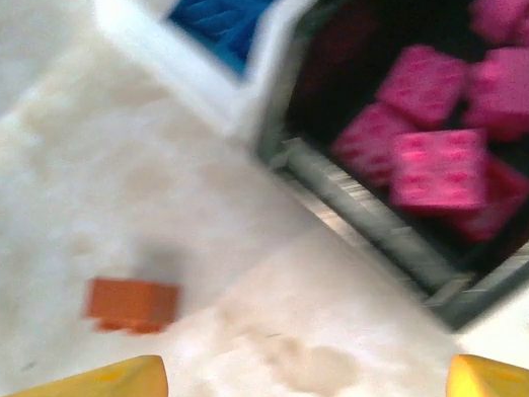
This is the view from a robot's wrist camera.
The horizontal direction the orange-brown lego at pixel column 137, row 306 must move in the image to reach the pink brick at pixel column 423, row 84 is right.
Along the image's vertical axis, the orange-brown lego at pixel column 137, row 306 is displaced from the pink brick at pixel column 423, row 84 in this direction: down.
